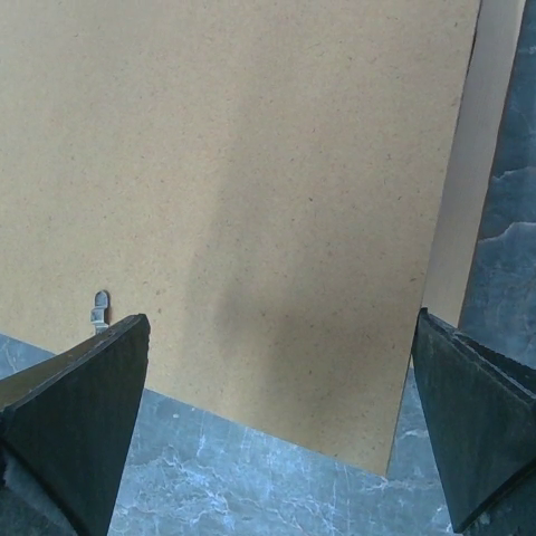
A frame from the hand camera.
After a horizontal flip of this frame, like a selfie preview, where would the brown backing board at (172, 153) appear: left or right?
right
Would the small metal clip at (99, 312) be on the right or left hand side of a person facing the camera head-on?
right
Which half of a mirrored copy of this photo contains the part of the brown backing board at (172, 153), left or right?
right
